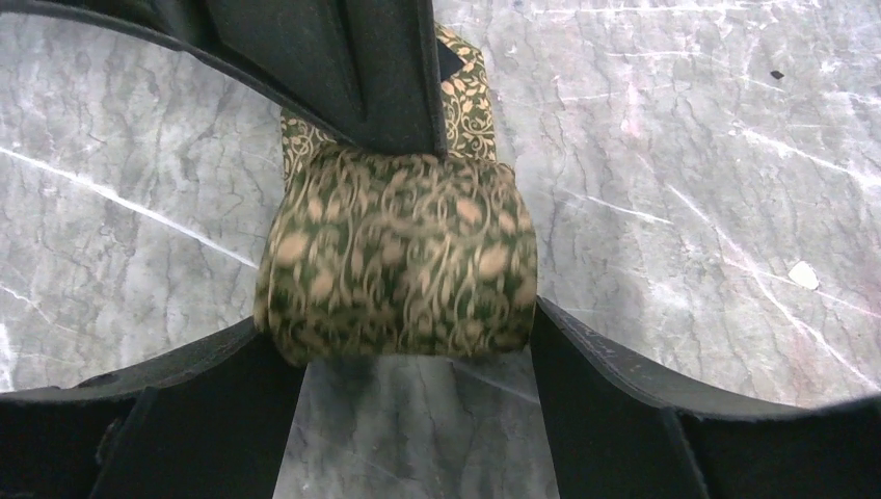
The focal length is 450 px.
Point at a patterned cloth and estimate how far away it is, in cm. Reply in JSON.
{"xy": [399, 270], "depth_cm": 10.6}
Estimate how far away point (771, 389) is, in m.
0.15
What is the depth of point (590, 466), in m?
0.09
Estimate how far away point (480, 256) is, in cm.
10.8
